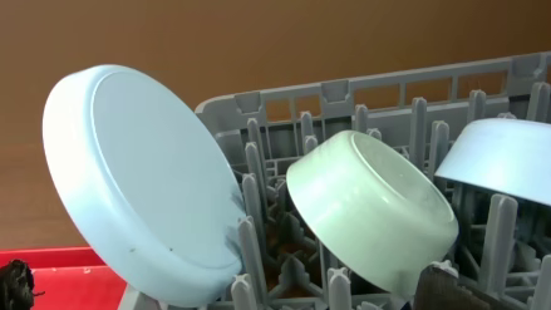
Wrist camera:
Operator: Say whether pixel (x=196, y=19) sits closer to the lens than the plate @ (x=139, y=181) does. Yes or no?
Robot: No.
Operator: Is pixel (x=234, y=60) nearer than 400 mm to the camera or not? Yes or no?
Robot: No.
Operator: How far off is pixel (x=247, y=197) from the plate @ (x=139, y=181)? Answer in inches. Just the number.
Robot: 4.4
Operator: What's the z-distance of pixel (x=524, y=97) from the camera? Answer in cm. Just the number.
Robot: 44.7
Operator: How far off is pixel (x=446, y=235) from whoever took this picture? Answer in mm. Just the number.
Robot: 260
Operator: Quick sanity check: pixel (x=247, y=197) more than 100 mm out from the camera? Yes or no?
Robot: Yes.
